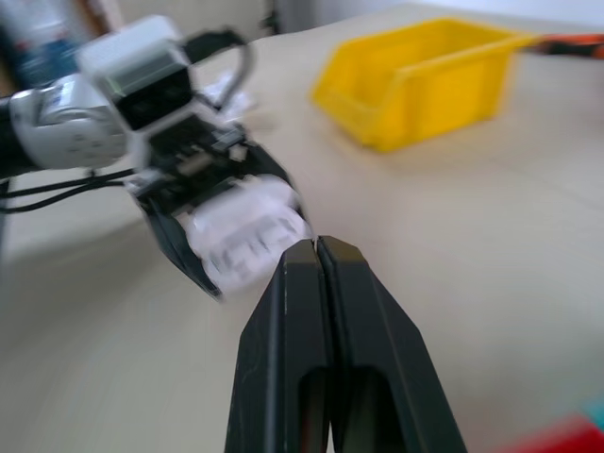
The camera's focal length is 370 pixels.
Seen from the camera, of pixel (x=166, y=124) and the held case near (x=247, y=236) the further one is pixel (x=166, y=124).
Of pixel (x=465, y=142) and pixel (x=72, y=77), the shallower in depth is pixel (x=72, y=77).
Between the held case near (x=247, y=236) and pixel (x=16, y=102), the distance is 211 mm.
